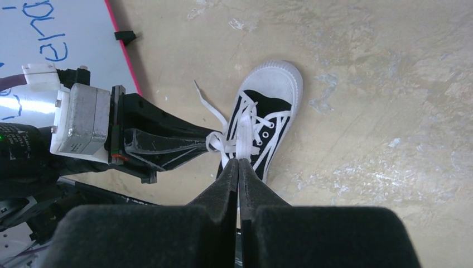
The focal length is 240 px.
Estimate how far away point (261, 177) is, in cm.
34.8
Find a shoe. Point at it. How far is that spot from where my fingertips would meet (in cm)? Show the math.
Where the fingertips would meet: at (238, 162), depth ≈ 15.0 cm
Shoe: at (268, 99), depth ≈ 33.7 cm
Ahead = object depth - fingertip depth = 33.7 - 15.0 = 18.7 cm
Right of the fingertips ≈ 4.0 cm
Down from the fingertips ≈ -6.9 cm
Distance = √(ahead² + right² + down²) = √(18.7² + 4.0² + (-6.9)²) = 20.3 cm
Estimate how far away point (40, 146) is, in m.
0.214
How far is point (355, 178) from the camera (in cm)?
36.1
